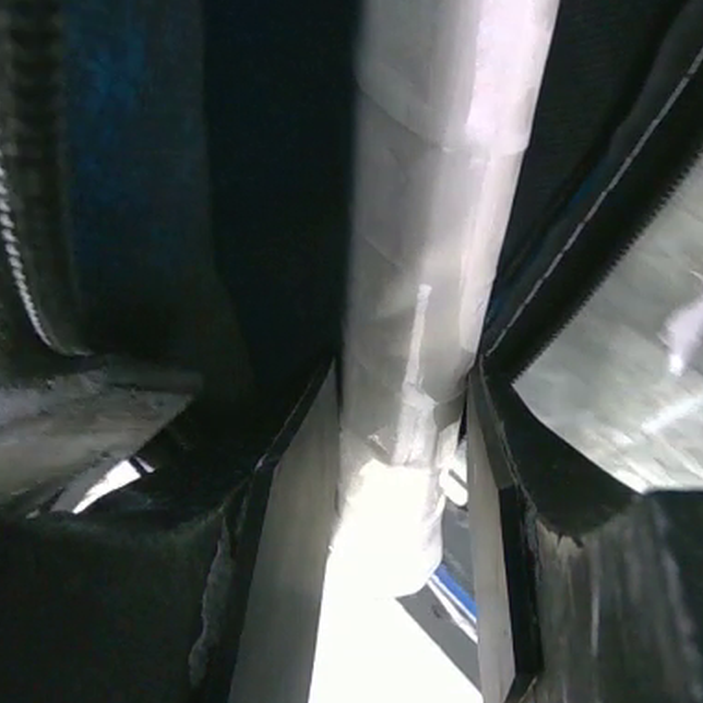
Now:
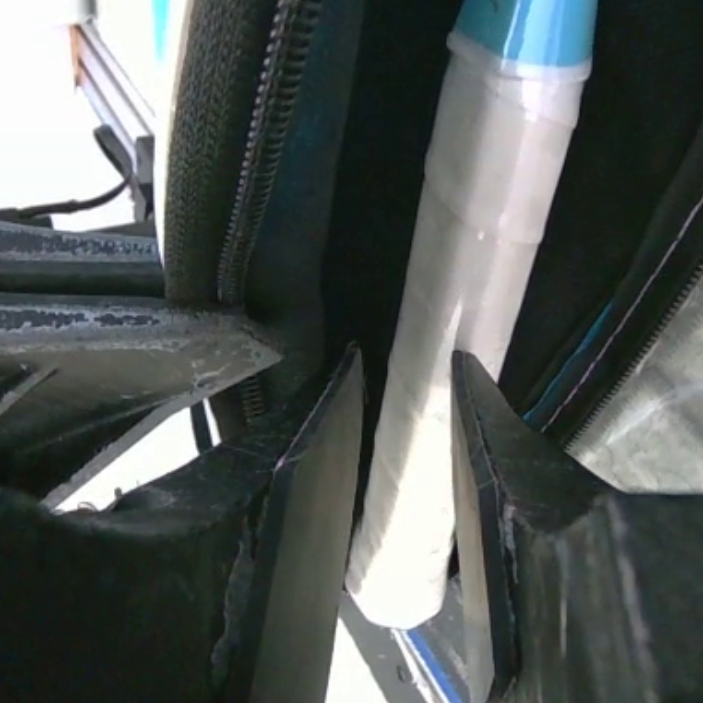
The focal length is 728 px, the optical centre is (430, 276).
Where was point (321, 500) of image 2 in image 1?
on the gripper
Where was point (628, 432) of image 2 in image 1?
[667, 422]
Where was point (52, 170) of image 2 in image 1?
out of view
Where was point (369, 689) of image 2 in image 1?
[402, 618]
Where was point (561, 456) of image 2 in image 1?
on the gripper
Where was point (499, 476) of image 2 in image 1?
on the gripper
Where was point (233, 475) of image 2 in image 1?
on the gripper
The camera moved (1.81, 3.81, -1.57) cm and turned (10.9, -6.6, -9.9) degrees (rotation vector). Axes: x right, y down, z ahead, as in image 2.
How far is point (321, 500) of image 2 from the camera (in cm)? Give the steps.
In image 1: it moves with the camera, so can't triangulate
Estimated depth ~ 10.5 cm
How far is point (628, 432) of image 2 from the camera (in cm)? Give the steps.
In image 1: (667, 422)
Lens distortion: small
Corrected for the turn = (667, 422) rotated by (-10.9, 6.6, 9.9) degrees = (738, 636)
Shift in y = 636 - 432 = 204 px
Pixels from centre = 636 - 276 = 360 px
Depth = (focal length * move down - pixels from centre * move ahead) / shift = (728 * 3.81 - 360 * (-1.57)) / 204 = (2773.68 - (-565.2)) / 204 = 3338.88 / 204 = 16.4 cm
